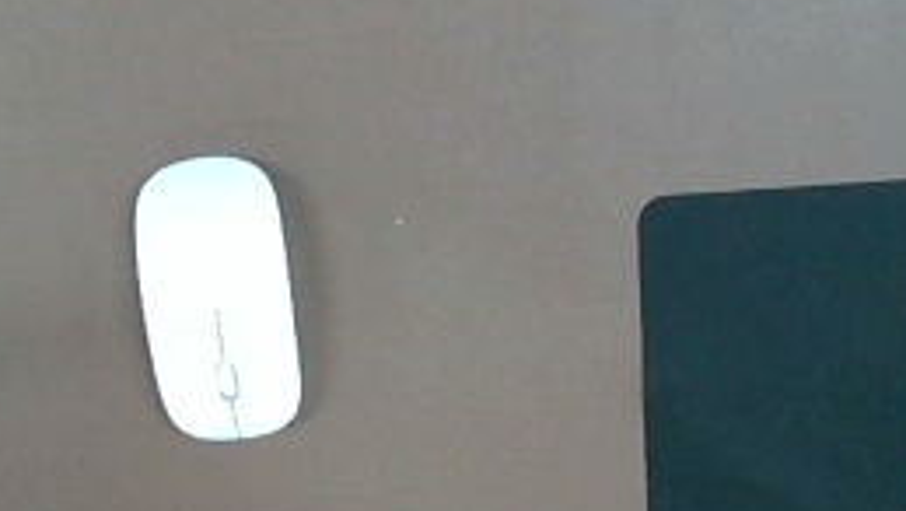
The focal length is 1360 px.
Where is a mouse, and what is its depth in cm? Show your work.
Location: (208, 211)
Edges: (199, 159), (234, 437)
Apparent size = √((234 - 199)² + (437 - 159)²) = 280 px
True size ≈ 11.1 cm
Distance from the camera = focal length × true size / apparent size = 1360 × 11.1 / 280 = 53.9 cm
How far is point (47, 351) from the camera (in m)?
0.553
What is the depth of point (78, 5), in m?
0.525
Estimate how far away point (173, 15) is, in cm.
52.5
